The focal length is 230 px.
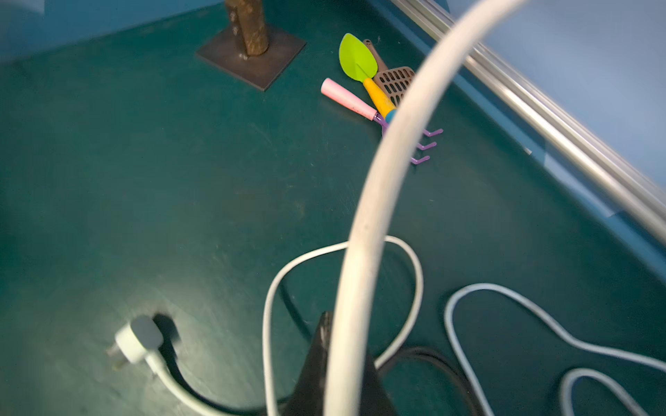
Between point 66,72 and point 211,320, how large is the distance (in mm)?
435

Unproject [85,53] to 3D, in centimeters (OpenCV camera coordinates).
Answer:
(-41.4, -21.9, 38.8)

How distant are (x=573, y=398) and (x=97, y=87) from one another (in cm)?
75.7

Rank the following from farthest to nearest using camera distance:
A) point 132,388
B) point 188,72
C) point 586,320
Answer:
point 188,72 → point 586,320 → point 132,388

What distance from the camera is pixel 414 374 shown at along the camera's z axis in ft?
0.866

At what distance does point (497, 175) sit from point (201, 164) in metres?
0.472

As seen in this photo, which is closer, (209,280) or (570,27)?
(209,280)

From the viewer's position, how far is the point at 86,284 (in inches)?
10.15

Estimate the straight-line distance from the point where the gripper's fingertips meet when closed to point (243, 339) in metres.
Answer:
0.213

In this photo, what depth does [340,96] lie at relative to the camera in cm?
39.6

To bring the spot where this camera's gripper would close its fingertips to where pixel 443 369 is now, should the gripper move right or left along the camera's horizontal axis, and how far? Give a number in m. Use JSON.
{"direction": "right", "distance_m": 0.124}

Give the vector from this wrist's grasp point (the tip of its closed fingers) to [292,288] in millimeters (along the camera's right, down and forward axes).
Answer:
(-50, 55, 188)

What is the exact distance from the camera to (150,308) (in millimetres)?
256

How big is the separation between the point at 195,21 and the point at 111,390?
543 mm

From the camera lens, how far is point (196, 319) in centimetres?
25.7

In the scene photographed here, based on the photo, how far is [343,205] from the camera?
0.337 m

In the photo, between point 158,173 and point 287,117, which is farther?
point 287,117

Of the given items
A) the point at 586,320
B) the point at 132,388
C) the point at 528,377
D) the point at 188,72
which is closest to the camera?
the point at 132,388

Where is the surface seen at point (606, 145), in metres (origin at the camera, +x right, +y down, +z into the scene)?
(0.392, -0.065, 0.334)

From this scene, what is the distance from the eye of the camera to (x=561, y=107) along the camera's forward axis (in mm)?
369

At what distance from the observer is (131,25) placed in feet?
1.395

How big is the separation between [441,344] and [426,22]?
0.488 meters

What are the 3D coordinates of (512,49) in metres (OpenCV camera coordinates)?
(0.296, -0.224, 0.385)

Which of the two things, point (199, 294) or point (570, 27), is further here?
point (570, 27)

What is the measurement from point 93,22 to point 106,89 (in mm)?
137

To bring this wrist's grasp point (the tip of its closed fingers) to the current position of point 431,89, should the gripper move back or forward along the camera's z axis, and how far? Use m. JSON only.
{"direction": "back", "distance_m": 0.032}

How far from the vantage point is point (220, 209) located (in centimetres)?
31.1
